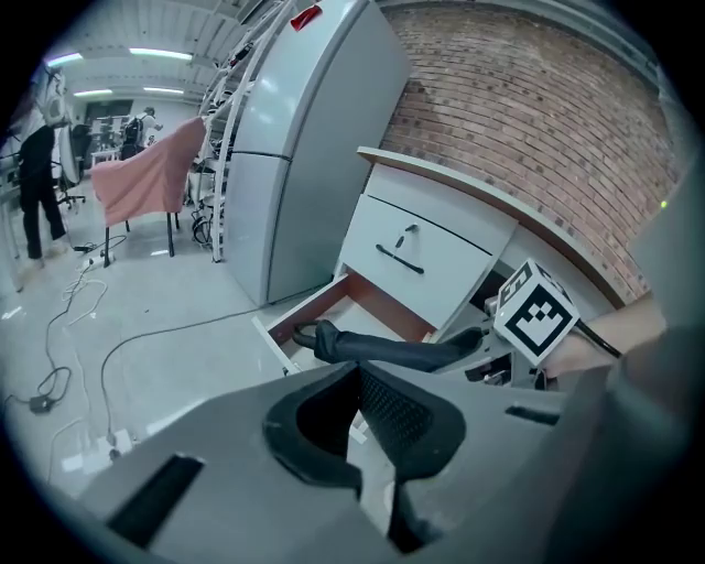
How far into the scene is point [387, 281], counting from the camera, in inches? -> 14.4
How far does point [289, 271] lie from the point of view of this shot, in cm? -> 78.5
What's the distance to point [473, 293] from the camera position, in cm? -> 28.1
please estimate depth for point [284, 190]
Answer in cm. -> 53.1
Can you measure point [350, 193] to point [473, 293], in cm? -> 77.0
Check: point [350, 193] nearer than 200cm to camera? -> yep
